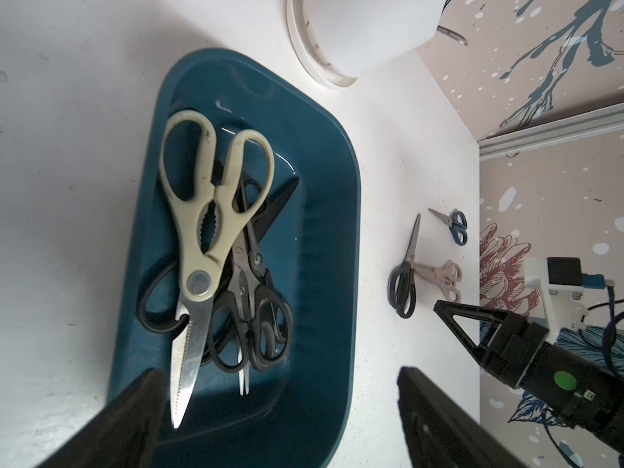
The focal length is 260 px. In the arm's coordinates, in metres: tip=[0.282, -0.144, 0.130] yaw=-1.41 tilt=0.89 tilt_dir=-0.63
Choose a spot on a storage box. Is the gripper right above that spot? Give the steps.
Storage box: pixel (318, 243)
Going straight down, the gripper lands at: (180, 325)
Offset right in the image: about 0.118 m
Offset up in the image: about 0.054 m
Image right, in the arm's axes = (cos(yaw), sin(yaw)) = (cos(-1.41), sin(-1.41)) = (0.160, -0.987)
Image up, in the arm's axes = (-sin(yaw), cos(yaw)) = (0.987, 0.160)
Move = offset right * image right + offset up * image up = 0.118 * (0.160, -0.987) + 0.054 * (0.987, 0.160) = (0.072, -0.108) m
Target = tip + move = (0.282, -0.144) + (0.072, -0.108) = (0.354, -0.252) m
Distance to move = sqrt(0.072^2 + (-0.108)^2) = 0.130 m
Lined up (within 0.02 m)? 0.130 >= 0.02, so no
